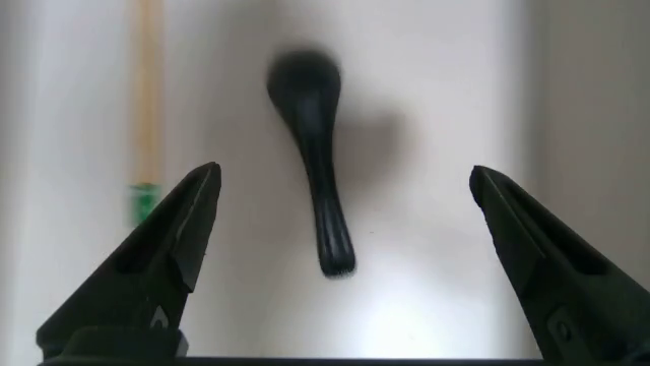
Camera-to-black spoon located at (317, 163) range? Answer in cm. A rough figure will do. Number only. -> 22
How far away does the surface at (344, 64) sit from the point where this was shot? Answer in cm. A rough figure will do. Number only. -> 22
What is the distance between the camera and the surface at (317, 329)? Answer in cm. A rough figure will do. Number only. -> 22
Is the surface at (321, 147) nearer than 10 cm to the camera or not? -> no
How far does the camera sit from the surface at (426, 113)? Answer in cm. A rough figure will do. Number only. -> 23
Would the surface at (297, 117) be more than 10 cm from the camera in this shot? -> yes
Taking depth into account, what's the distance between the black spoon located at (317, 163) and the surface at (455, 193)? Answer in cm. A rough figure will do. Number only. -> 10
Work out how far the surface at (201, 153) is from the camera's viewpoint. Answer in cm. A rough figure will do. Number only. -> 22
